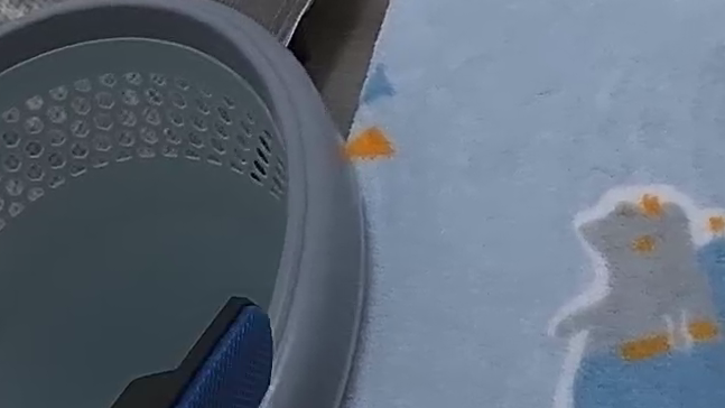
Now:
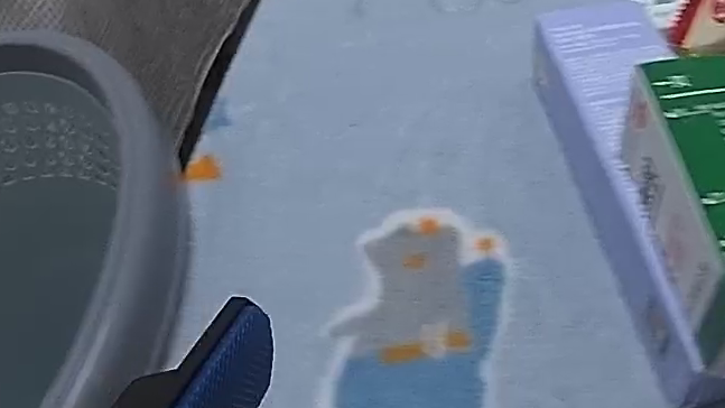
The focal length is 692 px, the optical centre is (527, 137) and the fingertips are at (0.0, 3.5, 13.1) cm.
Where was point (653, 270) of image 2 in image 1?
out of view
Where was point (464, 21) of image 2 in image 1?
out of view
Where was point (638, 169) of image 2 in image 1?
out of view
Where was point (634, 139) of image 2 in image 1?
out of view
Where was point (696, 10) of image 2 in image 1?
out of view
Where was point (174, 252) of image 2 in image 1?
[357, 237]
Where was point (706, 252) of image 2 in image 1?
out of view
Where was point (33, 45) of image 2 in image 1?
[142, 6]
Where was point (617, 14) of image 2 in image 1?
out of view
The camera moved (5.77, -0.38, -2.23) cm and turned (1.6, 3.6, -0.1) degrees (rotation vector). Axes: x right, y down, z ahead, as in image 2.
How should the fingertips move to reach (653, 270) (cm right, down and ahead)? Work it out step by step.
In image 1: out of view, so can't triangulate
Depth ≈ 18.5 cm
Right of the camera ≈ 3.5 cm
Down from the camera ≈ 3.7 cm
Offset = (right, down, depth) − fingertips = (3.5, 3.7, 18.5) − (0.0, 3.5, 13.1) = (3.5, 0.2, 5.4) cm
Between the fingers? no
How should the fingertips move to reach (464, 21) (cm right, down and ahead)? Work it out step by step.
In image 1: out of view, so can't triangulate
Depth ≈ 30.6 cm
Right of the camera = (x − centre x) × depth ÷ focal length = (464 − 527) × 30.6 ÷ 692 = -2.8 cm
Down from the camera = (y − centre y) × depth ÷ focal length = (21 − 137) × 30.6 ÷ 692 = -5.1 cm
Offset = (right, down, depth) − fingertips = (-2.8, -5.1, 30.6) − (0.0, 3.5, 13.1) = (-2.8, -8.6, 17.5) cm
Between the fingers? no
